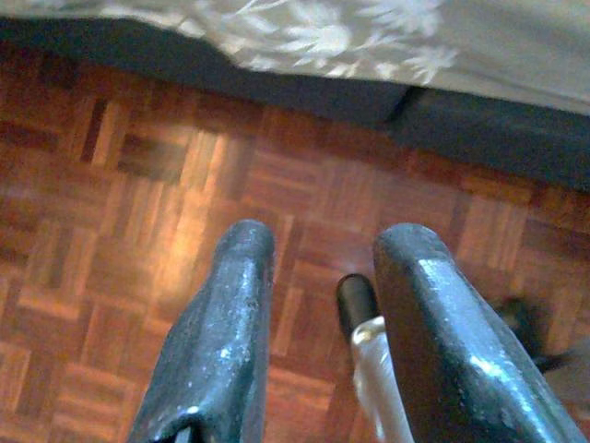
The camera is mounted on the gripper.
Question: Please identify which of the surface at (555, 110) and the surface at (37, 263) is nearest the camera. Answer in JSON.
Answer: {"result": "surface at (555, 110)"}

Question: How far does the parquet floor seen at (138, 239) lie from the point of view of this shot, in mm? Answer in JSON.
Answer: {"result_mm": 704}

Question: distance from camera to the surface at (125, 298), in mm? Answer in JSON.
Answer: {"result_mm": 700}

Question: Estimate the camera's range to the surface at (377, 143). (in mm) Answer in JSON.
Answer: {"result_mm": 697}

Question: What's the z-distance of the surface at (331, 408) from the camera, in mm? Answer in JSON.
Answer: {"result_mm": 680}

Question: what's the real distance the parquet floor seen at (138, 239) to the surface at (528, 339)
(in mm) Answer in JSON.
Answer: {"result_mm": 745}

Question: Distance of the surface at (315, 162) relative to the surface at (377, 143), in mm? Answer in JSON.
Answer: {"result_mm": 120}

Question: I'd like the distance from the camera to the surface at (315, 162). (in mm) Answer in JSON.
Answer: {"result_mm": 705}

